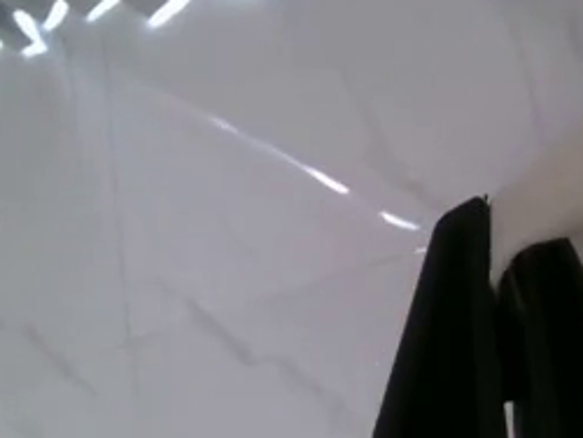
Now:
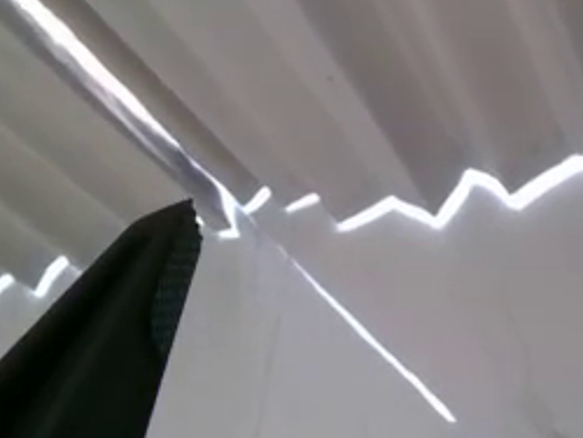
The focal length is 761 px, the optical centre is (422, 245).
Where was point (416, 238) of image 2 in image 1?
[235, 9]
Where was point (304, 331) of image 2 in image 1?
[141, 136]
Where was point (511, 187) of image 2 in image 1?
out of view
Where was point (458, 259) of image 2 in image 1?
[283, 20]
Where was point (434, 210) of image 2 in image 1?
out of view
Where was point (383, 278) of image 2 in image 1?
[209, 61]
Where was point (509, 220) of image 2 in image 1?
out of view
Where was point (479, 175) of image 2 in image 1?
out of view
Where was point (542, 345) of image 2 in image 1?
[383, 97]
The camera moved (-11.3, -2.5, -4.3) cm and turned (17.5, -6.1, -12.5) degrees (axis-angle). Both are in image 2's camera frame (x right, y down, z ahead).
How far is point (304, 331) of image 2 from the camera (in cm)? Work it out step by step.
Same point in image 1: (141, 136)
Lens distortion: small
With the camera's turn undone = (141, 136) rotated by (-17.5, 6.1, 12.5) degrees = (235, 321)
Parallax in x = 235 − 304 = -69 px
Pixels from centre = 235 − 422 = -187 px
Depth = (focal length × move right − pixels from centre × move ahead) / parallax = (761 × (-11.3) − (-187) × (-4.3)) / (-69) = (-8599.3 − 804.1) / (-69) = -9403.4 / (-69) = 136.3 cm
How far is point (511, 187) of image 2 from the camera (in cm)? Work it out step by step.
Same point in image 1: out of view, so can't triangulate
Estimated depth ≈ 135.4 cm
